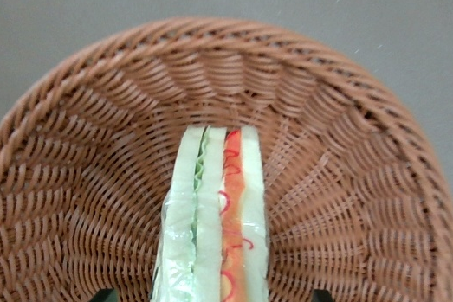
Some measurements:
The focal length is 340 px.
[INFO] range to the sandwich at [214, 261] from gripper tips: 23 mm
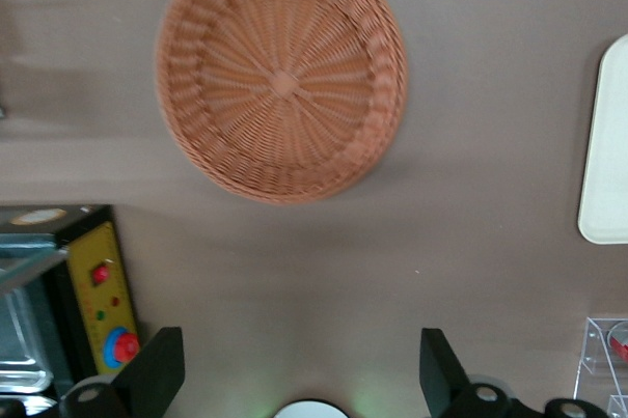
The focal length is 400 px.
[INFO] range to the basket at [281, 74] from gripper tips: 406 mm
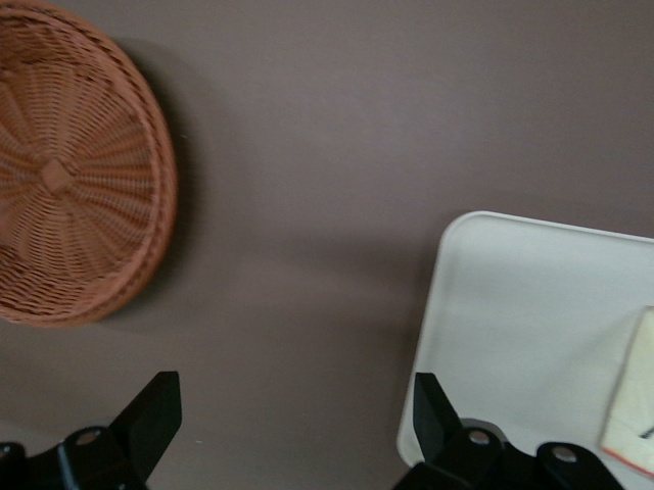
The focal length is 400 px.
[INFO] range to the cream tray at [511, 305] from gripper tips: 262 mm
